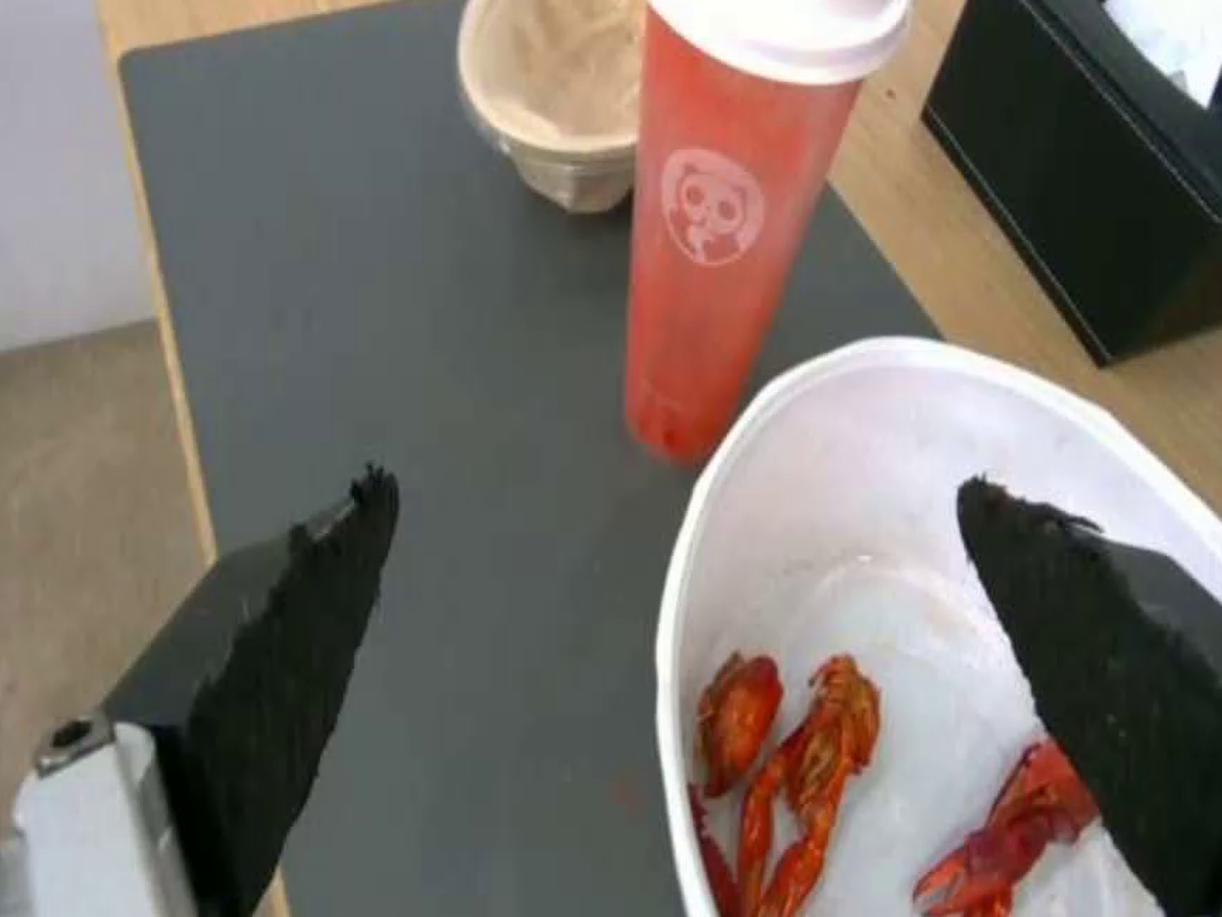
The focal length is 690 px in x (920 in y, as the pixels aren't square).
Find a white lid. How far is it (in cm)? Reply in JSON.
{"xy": [778, 35], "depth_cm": 19.6}
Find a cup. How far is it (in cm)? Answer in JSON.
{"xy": [754, 74], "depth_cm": 20.1}
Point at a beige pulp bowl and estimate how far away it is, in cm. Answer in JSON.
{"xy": [548, 59], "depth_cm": 42.2}
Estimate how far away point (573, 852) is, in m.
0.271
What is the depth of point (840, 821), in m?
0.281
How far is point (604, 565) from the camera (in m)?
0.326
